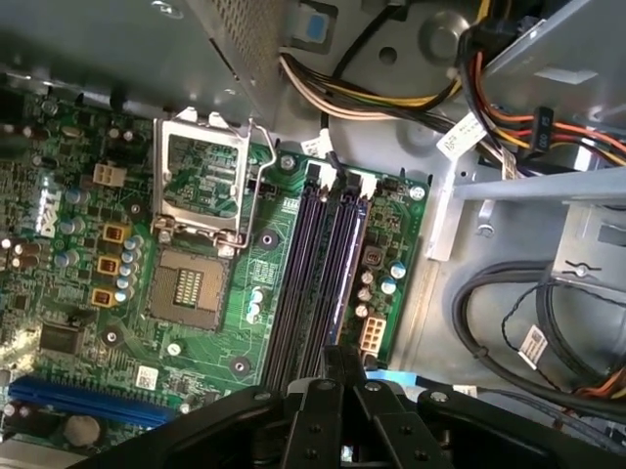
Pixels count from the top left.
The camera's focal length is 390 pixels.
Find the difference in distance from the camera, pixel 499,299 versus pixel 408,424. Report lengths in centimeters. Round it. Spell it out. fourteen centimetres
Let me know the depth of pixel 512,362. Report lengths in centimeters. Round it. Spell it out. twenty-three centimetres
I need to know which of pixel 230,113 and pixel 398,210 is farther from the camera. pixel 398,210
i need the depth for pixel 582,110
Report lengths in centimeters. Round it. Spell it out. eighteen centimetres
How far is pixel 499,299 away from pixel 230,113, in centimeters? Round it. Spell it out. eighteen centimetres
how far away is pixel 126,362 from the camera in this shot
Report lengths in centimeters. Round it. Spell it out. twenty-two centimetres
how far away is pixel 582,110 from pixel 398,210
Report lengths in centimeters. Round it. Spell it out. ten centimetres
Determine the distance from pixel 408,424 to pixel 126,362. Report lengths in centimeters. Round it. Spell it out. nineteen centimetres
